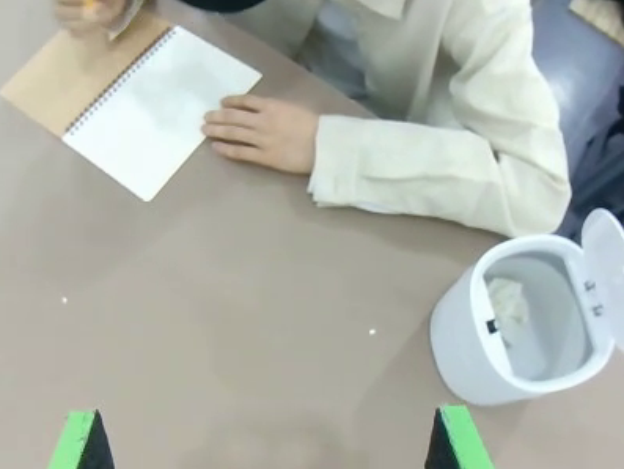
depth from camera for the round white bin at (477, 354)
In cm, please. about 45.8 cm
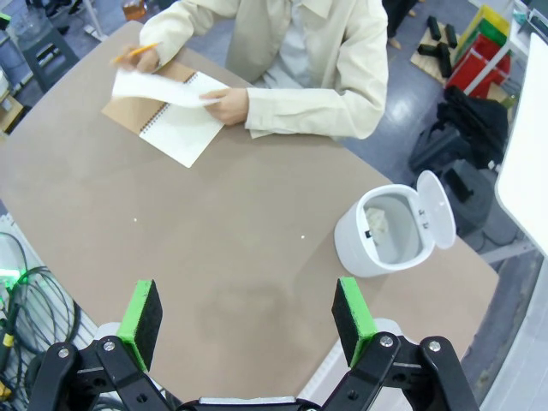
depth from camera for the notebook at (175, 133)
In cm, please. about 62.0 cm
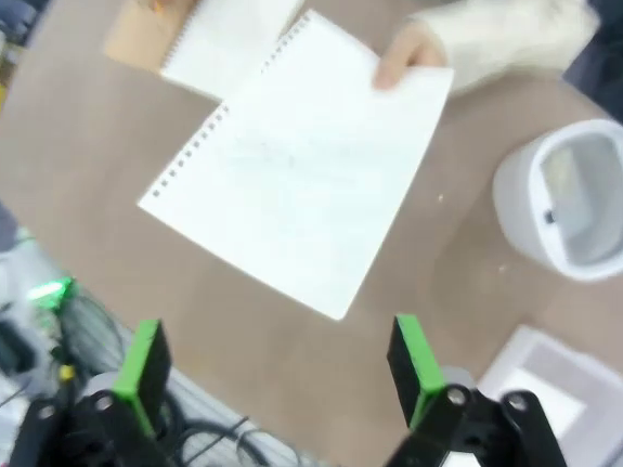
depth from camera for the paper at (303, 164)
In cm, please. about 24.8 cm
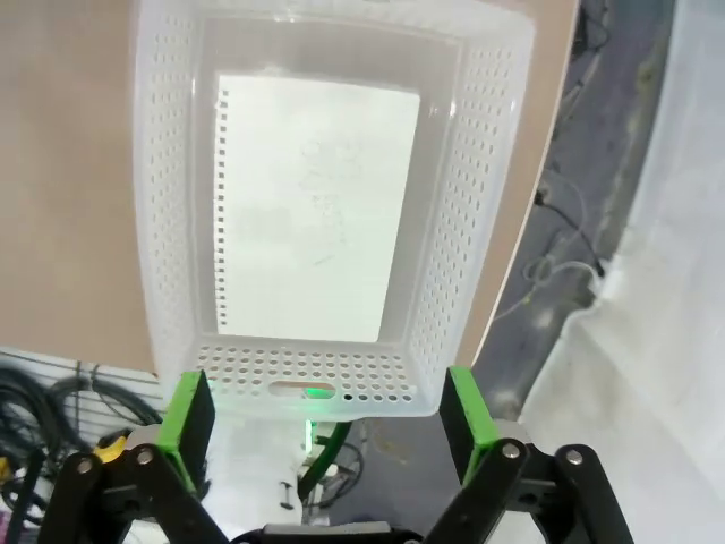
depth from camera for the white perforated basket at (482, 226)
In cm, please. about 24.5 cm
